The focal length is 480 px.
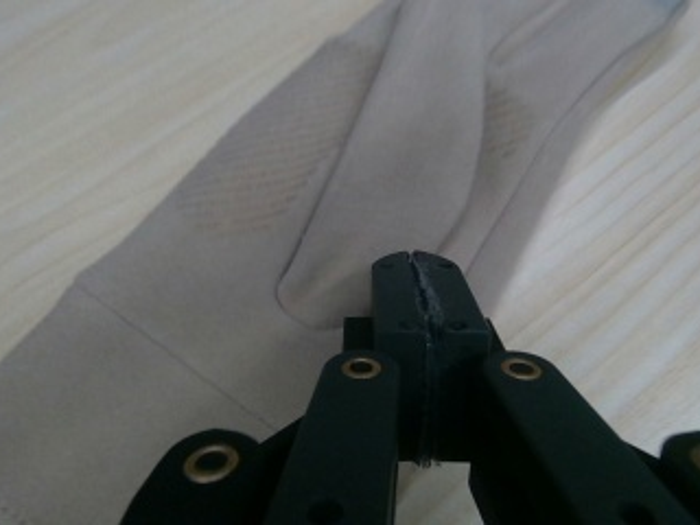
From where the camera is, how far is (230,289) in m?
0.107

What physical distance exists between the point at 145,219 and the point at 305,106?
59 millimetres

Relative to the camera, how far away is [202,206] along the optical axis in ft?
0.456

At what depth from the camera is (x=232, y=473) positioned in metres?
0.056

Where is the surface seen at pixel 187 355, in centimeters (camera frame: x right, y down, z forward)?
(-3.4, 1.9, 10.0)

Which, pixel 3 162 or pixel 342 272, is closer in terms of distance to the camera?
pixel 342 272

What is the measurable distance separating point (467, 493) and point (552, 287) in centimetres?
5.4

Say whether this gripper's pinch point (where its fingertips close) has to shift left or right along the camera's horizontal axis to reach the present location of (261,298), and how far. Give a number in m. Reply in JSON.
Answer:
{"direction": "left", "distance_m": 0.034}

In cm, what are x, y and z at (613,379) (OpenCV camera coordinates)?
(6.2, 2.7, 10.8)

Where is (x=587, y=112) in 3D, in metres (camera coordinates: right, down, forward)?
(0.072, -0.045, 0.140)

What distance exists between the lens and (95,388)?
98 millimetres

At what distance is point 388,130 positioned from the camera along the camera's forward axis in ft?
0.415

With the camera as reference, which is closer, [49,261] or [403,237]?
[403,237]

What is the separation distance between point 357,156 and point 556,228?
2.23 inches

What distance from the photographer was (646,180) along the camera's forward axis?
0.129 meters

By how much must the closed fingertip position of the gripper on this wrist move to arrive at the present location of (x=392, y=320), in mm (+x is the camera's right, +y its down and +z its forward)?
(-7, 2, -33)

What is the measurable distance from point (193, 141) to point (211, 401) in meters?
0.088

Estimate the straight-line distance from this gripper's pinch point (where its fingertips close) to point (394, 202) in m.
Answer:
0.022

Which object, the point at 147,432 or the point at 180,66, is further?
the point at 180,66

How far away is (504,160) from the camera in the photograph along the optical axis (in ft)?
0.419

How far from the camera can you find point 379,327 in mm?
78

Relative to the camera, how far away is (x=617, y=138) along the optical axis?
0.136 metres

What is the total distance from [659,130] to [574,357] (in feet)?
0.251

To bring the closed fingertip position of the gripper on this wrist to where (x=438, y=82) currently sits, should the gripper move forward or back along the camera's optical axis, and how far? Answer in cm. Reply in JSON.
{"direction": "forward", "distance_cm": 2.2}

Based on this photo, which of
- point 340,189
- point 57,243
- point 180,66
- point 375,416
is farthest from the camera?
point 180,66

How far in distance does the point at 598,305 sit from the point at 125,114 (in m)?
0.154

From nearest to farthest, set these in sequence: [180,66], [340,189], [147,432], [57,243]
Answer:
[147,432], [340,189], [57,243], [180,66]
